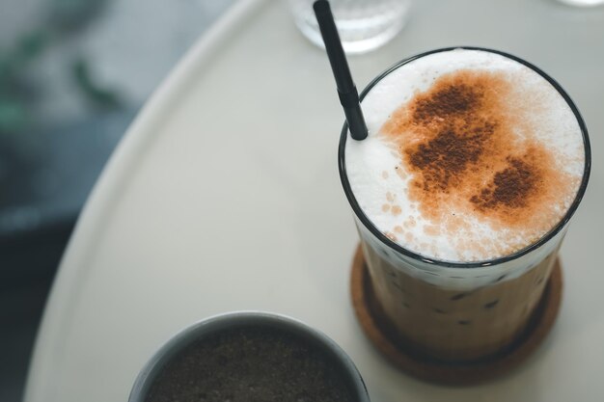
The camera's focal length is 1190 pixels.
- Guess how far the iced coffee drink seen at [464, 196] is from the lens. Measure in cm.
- 43.5 centimetres.
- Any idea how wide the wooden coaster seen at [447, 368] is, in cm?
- 7.6 centimetres.
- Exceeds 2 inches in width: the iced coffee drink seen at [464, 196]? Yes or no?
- Yes.
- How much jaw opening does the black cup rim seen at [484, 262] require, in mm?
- 90 millimetres.
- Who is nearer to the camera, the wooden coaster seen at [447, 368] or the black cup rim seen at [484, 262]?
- The black cup rim.
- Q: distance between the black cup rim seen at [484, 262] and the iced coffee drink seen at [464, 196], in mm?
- 31 millimetres.
